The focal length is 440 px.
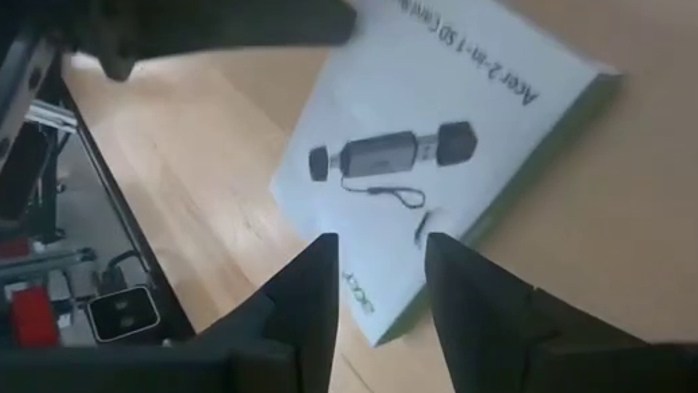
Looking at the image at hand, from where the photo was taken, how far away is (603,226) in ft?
0.360

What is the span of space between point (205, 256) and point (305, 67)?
157 millimetres

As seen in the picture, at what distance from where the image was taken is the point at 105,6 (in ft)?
0.364

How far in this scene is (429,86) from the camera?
123 mm

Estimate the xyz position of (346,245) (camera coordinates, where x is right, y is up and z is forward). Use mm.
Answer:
(-1, -18, 159)

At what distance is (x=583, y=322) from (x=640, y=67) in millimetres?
69

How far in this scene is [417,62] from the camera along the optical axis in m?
0.125

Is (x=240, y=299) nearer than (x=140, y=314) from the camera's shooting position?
Yes

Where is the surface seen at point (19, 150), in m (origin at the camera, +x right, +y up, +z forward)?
(-0.103, 0.015, 0.135)

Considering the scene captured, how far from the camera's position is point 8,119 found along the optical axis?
0.113 metres

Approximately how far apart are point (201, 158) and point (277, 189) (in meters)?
0.114

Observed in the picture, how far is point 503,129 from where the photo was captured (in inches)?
4.46

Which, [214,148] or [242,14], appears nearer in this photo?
[242,14]

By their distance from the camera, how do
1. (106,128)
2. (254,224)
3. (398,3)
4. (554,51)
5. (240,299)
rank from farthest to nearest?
(106,128), (240,299), (254,224), (398,3), (554,51)

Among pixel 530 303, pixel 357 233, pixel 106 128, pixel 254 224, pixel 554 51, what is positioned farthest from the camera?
pixel 106 128

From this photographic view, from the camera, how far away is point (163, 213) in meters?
0.342

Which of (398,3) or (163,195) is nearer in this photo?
(398,3)

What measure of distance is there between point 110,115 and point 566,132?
1.442 feet

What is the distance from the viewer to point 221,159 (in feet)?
0.858

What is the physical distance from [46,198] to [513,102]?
0.771m

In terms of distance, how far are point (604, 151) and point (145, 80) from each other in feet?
1.120

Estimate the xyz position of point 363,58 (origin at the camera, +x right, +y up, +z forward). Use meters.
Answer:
(0.005, 0.045, 0.139)

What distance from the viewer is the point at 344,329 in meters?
0.190
